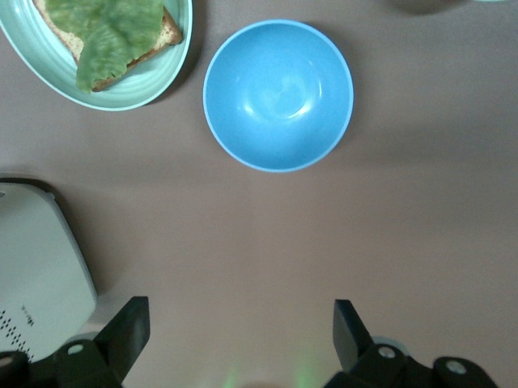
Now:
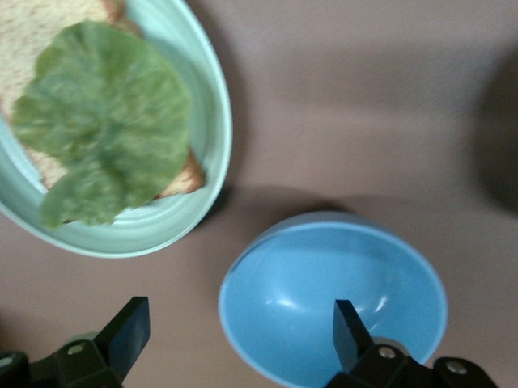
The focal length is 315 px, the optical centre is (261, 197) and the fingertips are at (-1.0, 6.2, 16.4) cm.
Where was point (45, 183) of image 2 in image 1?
[76, 60]
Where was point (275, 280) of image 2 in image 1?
[240, 85]
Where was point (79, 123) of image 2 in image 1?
[90, 1]
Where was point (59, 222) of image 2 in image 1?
[91, 84]
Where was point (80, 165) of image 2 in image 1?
[96, 30]
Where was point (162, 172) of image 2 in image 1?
[151, 27]
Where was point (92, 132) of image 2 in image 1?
[99, 8]
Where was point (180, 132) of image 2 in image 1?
out of view
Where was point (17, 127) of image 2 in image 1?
[50, 12]
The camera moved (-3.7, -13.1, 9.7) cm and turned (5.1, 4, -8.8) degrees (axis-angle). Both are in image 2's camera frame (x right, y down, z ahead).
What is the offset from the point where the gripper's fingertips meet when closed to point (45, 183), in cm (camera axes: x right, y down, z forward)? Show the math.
In image 1: (76, 60)
Lens distortion: small
Corrected for the turn = (76, 60) rotated by (-5.1, -4, 8.8) degrees = (75, 59)
Disparity in y = 59 - 183 = -124 px
Pixels from centre = 59 - 197 = -138 px
Depth = (focal length × move down - pixels from centre × move ahead) / disparity = (315 × (-13.1) - (-138) × 9.7) / (-124) = (-4126.5 - (-1338.6)) / (-124) = -2787.9 / (-124) = 22.5 cm
Right of the camera ≈ -15.6 cm
Down from the camera ≈ -1.0 cm
Offset = (right, down, depth) - fingertips = (-15.6, -1.0, 22.5) - (-1.0, 6.2, 16.4) = (-14.6, -7.2, 6.1) cm
Would closing now pinch that exact spot? no
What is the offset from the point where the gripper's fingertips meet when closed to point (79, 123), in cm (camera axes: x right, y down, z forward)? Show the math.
In image 1: (90, 1)
Lens distortion: small
Corrected for the turn = (90, 1) rotated by (-5.1, -4, 8.8) degrees = (101, 7)
Disparity in y = 7 - 123 = -116 px
Pixels from centre = 7 - 197 = -190 px
Depth = (focal length × move down - pixels from centre × move ahead) / disparity = (315 × (-13.1) - (-190) × 9.7) / (-116) = (-4126.5 - (-1843)) / (-116) = -2283.5 / (-116) = 19.7 cm
Right of the camera = (x - centre x) × depth / focal length = (79 - 261) × 19.7 / 315 = -11.4 cm
Down from the camera = (y - centre y) × depth / focal length = (123 - 197) × 19.7 / 315 = -4.6 cm
Offset = (right, down, depth) - fingertips = (-11.4, -4.6, 19.7) - (-1.0, 6.2, 16.4) = (-10.4, -10.8, 3.3) cm
Would closing now pinch that exact spot? no
